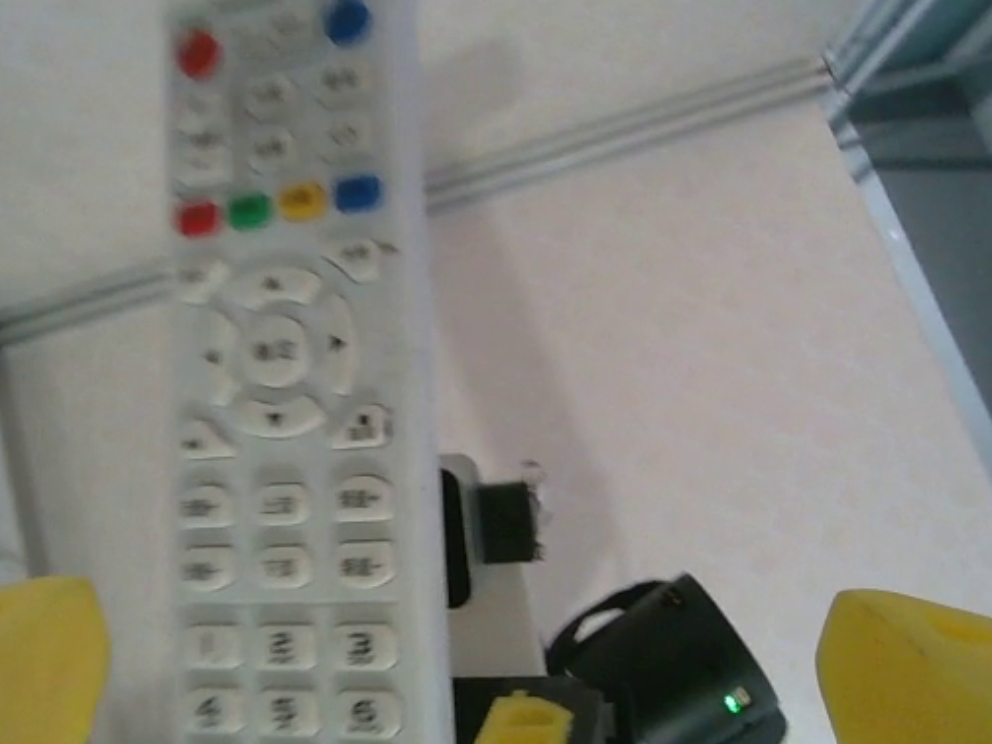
Question: Where is the slim white remote control seen at (315, 723) left-right relative to the gripper fingers, and how far?
Answer: Left by 2.3 cm

Question: Estimate the distance between the camera and the slim white remote control seen at (315, 723).
Answer: ~12.1 cm

